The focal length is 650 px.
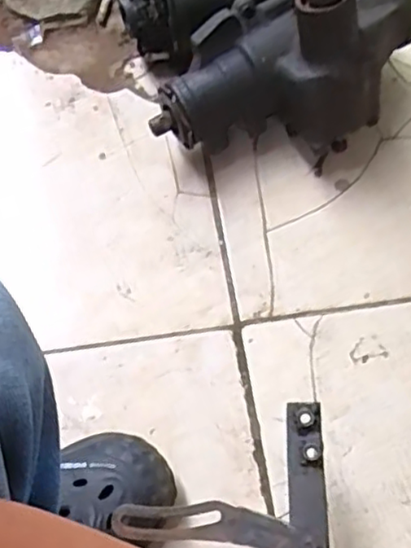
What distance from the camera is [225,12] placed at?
64.8cm

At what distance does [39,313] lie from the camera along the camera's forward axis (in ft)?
2.17

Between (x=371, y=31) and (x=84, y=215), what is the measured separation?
0.34 metres

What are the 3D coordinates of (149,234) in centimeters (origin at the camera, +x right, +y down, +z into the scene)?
(-6.0, -4.1, 69.9)

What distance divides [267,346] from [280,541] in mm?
225

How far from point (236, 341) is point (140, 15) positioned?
0.35 m

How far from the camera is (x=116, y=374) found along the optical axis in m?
0.65

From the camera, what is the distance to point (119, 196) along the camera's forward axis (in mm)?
716

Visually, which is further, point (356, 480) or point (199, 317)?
point (199, 317)

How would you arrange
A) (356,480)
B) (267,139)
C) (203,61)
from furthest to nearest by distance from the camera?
(267,139) → (203,61) → (356,480)

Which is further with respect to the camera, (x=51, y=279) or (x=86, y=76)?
(x=86, y=76)

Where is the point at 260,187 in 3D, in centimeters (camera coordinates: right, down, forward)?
(5.9, -9.2, 71.8)

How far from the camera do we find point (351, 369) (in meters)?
0.64

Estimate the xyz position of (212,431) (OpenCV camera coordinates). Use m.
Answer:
(0.007, 0.154, 0.623)

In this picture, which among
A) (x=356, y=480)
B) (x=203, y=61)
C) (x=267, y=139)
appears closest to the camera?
(x=356, y=480)

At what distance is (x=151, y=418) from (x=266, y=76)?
0.35m

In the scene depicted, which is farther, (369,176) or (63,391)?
(369,176)

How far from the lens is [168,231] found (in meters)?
0.70

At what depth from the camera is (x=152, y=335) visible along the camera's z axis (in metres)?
0.66

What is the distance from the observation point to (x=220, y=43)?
2.153ft

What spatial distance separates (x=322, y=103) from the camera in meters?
0.65

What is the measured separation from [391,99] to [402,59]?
50 millimetres

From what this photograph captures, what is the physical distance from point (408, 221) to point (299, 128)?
0.15m
